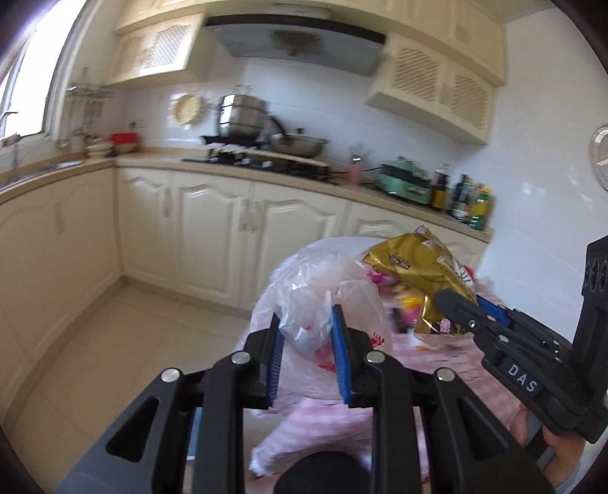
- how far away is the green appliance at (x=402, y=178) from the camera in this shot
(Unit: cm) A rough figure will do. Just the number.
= 103
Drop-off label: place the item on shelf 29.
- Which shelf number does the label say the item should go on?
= The label says the item should go on shelf 29.
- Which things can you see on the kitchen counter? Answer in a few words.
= Pots, a stove, a green appliance, bottles
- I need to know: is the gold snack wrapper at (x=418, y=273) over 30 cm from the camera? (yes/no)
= No
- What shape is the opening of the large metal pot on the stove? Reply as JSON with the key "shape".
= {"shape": "round"}
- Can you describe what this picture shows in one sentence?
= A kitchen with cream cabinets and a range hood is seen behind black gripper jaws, with a white plastic bag and a gold wrapper over a pink checked cloth in front.
